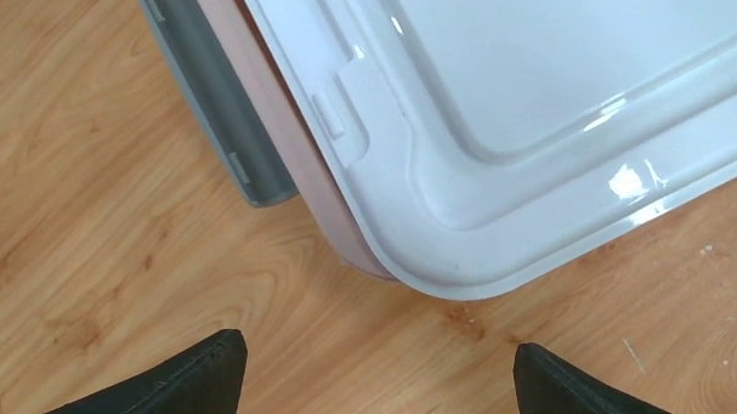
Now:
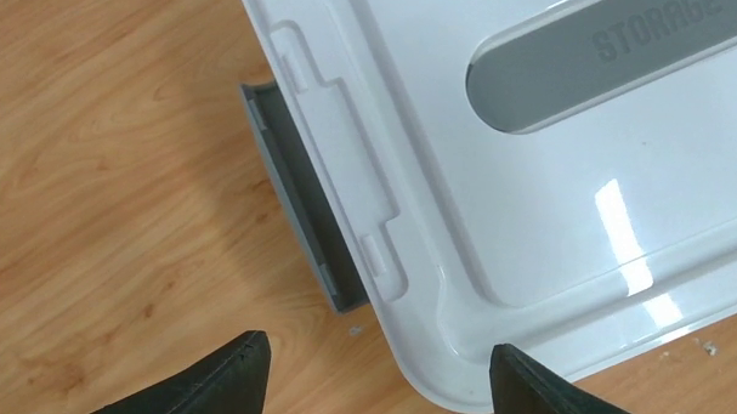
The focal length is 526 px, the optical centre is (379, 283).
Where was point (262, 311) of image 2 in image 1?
[253, 249]
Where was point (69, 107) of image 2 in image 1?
[61, 77]
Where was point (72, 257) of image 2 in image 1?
[77, 219]
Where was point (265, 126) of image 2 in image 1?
[162, 18]
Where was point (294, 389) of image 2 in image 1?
[291, 326]
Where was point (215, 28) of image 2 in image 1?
out of view
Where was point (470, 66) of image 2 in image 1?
out of view
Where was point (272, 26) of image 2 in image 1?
out of view
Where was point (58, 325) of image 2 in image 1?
[73, 286]
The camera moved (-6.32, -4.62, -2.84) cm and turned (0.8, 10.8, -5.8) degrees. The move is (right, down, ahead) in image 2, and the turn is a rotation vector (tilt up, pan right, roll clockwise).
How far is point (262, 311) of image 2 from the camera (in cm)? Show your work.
Match in image 1: (253, 249)
Lens distortion: small
Without the rotation = (253, 249) rotated by (-0.8, -10.8, 5.8) degrees = (146, 236)
Disparity in x = 146 - 262 = -116 px
Pixels from centre = 146 - 379 = -233 px
Depth = (focal length · move right - pixels from centre · move ahead) / disparity = (526 · (-6.32) - (-233) · (-2.84)) / (-116) = (-3324.32 - 661.72) / (-116) = -3986.04 / (-116) = 34.4 cm
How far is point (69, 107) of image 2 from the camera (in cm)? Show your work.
Match in image 1: (61, 77)
Lens distortion: small
Without the rotation = (61, 77) rotated by (-0.8, -10.8, 5.8) degrees = (-64, 16)
Disparity in x = -64 - 69 = -133 px
Pixels from centre = -64 - 379 = -443 px
Depth = (focal length · move right - pixels from centre · move ahead) / disparity = (526 · (-6.32) - (-443) · (-2.84)) / (-133) = (-3324.32 - 1258.12) / (-133) = -4582.44 / (-133) = 34.5 cm
